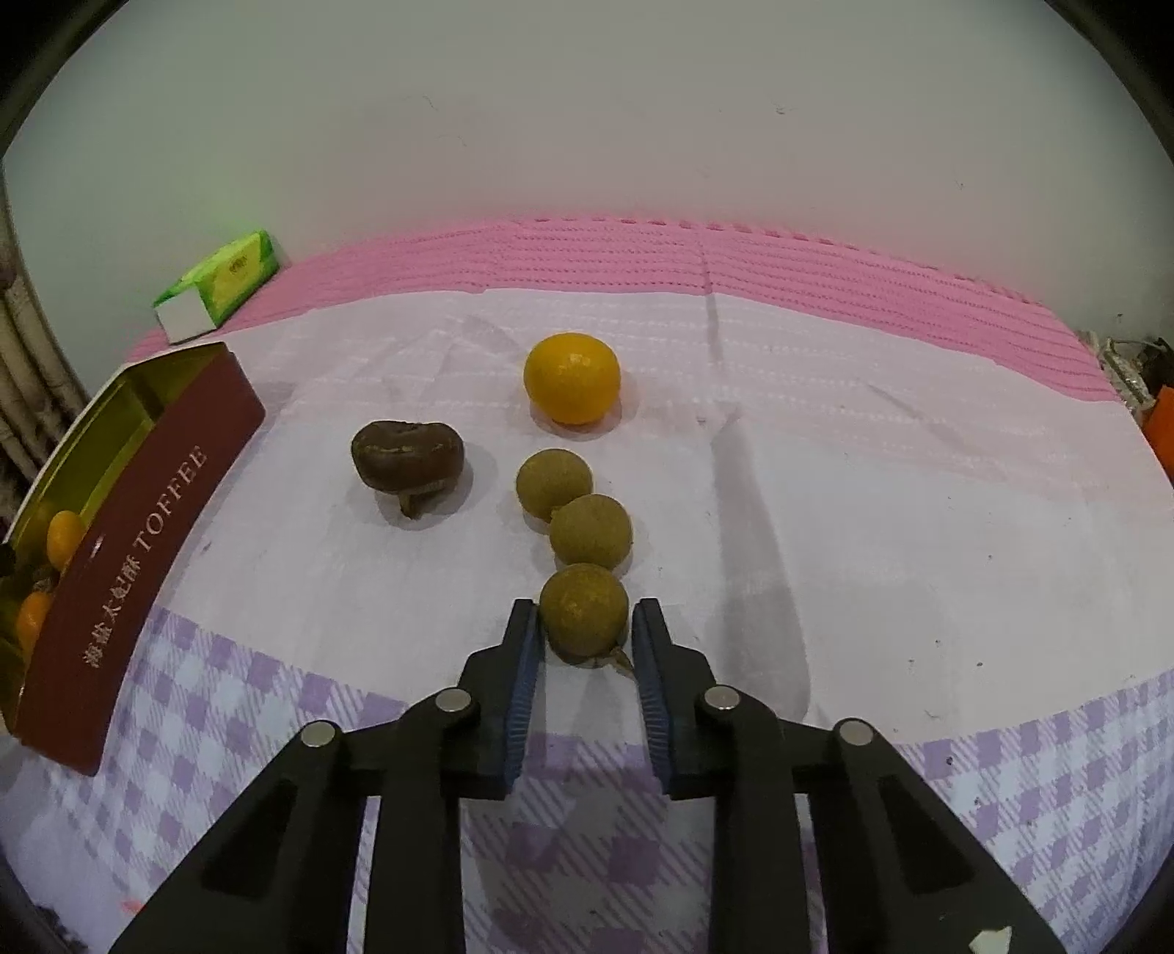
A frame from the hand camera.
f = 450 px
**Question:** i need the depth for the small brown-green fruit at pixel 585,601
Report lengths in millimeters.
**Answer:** approximately 110 millimeters

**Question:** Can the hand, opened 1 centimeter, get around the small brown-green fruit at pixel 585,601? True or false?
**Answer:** false

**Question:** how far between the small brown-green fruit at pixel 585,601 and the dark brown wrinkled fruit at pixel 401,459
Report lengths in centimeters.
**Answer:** approximately 7.7 centimeters

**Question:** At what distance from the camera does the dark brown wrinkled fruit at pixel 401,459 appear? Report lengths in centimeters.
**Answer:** approximately 13.9 centimeters

